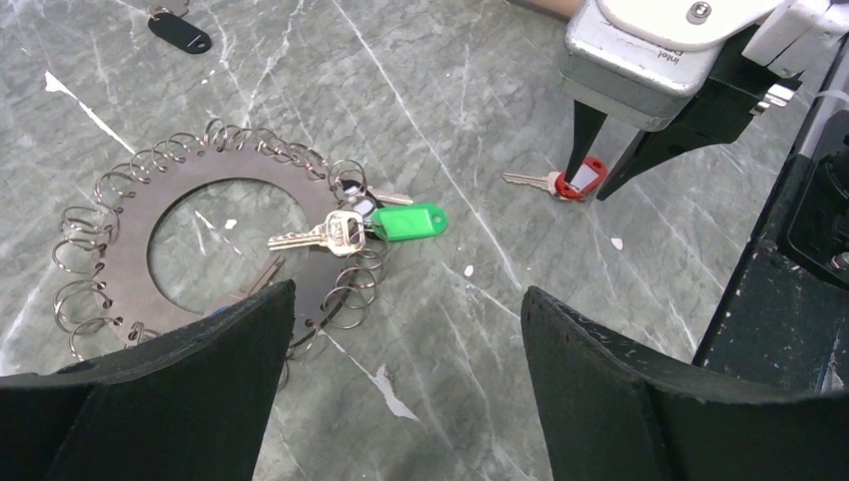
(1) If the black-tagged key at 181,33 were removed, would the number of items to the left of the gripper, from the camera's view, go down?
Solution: Yes.
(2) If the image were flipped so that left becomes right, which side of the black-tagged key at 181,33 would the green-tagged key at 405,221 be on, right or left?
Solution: Left.
